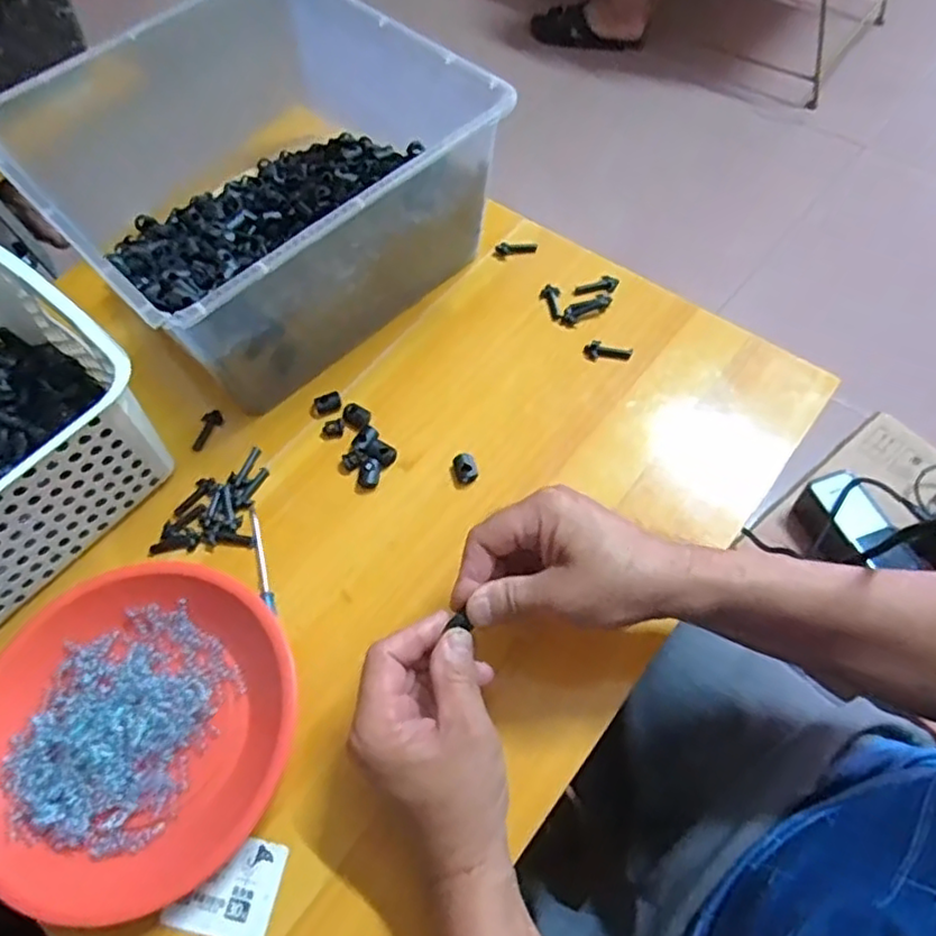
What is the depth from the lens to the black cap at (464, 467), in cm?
49.6
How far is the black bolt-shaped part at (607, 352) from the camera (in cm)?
54.0
